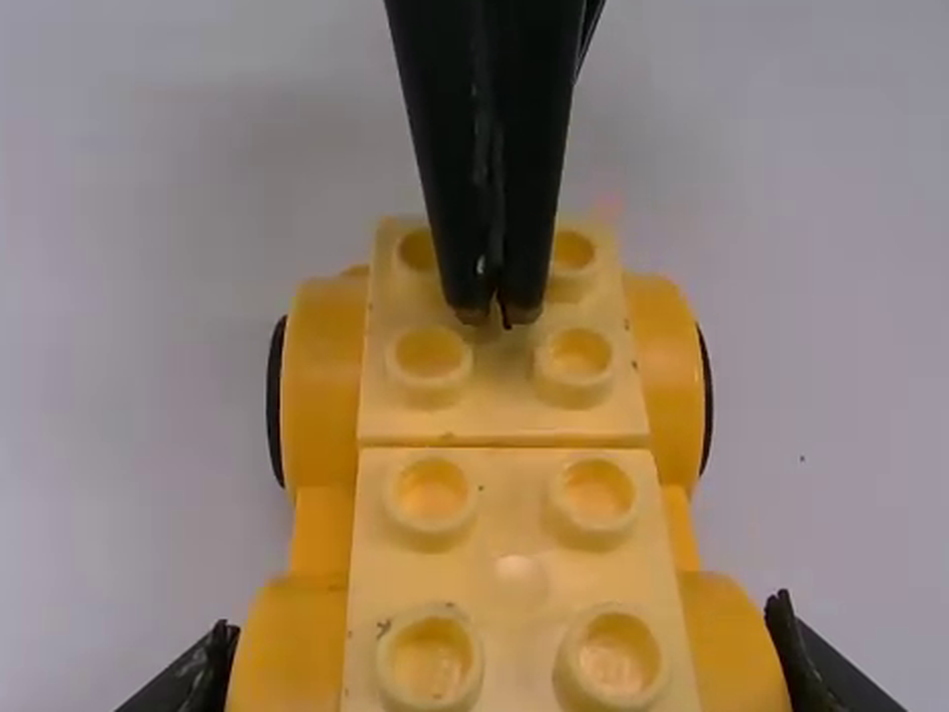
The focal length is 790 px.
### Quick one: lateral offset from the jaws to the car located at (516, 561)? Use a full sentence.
Taken left-right from the claw, the car located at (516, 561) is located 0.4 cm right.

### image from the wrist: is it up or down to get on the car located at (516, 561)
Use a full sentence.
In the wrist camera image, pointing straight at the car located at (516, 561) requires the gripper to move up.

